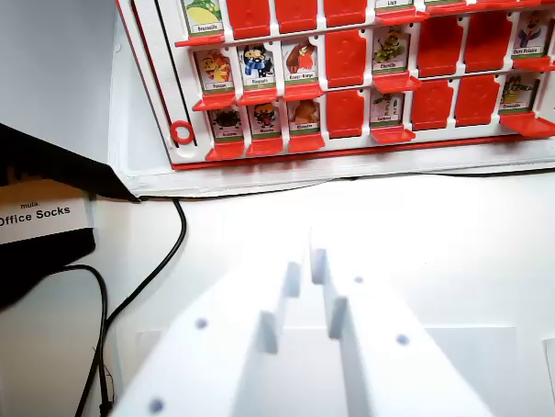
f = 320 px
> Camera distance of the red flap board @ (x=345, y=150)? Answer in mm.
Approx. 269 millimetres.
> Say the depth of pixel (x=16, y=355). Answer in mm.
Approx. 275 millimetres.
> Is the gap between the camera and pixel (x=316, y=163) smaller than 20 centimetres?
No.
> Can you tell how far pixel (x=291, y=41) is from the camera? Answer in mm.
Approx. 225 millimetres.
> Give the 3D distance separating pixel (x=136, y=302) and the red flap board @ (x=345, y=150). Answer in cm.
Approx. 22.4 centimetres.
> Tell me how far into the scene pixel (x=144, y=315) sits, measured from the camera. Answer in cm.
Approx. 27.5 centimetres.
